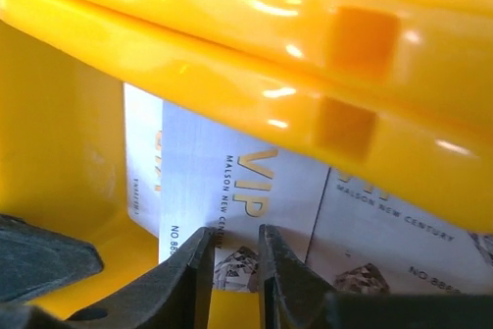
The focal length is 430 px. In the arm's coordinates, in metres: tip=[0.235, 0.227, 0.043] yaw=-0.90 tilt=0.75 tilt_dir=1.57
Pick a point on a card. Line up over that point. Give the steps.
Card: at (241, 185)
Spot straight below the gripper: (233, 234)
Offset right in the image: about 0.004 m
Offset up in the image: about 0.020 m
Image right, in the arm's axes = (cos(yaw), sin(yaw)) = (cos(-0.90), sin(-0.90)) = (0.622, -0.783)
Image up, in the arm's axes = (-sin(yaw), cos(yaw)) = (0.783, 0.622)
Move = offset right * image right + offset up * image up = 0.004 * (0.622, -0.783) + 0.020 * (0.783, 0.622) = (0.018, 0.009) m
Goal = tip + move = (0.235, 0.227) + (0.018, 0.009) = (0.253, 0.236) m
Distance to move = sqrt(0.018^2 + 0.009^2) = 0.02012 m
Lined up before moving (within 0.02 m)? 0.02012 >= 0.02, so no
